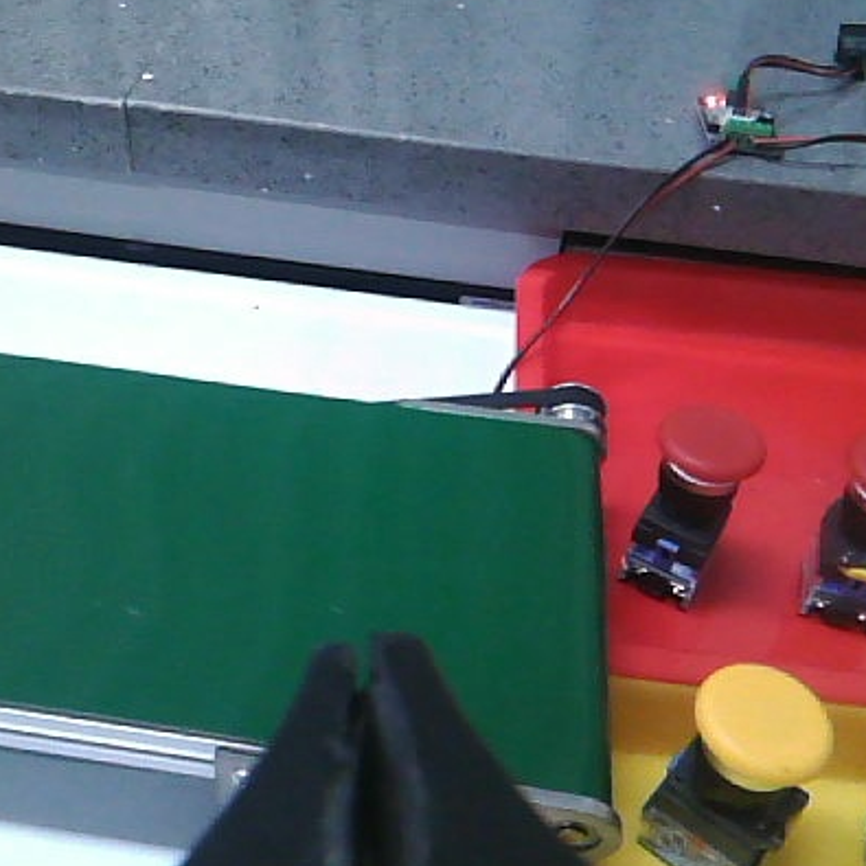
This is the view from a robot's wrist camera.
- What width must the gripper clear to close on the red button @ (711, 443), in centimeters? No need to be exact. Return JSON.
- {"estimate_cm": 4}
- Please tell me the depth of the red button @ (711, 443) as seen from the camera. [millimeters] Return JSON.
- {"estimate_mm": 387}
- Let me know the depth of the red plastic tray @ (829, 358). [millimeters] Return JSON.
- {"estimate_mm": 544}
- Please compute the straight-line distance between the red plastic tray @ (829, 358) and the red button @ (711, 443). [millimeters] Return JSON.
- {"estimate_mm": 196}
